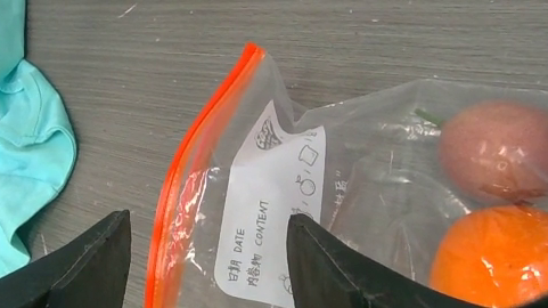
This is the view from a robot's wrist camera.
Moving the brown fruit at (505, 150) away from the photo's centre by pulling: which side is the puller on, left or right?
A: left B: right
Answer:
B: right
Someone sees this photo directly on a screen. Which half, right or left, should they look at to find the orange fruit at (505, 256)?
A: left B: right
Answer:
B: right
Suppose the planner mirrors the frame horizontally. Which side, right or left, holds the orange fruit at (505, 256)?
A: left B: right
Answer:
A: left
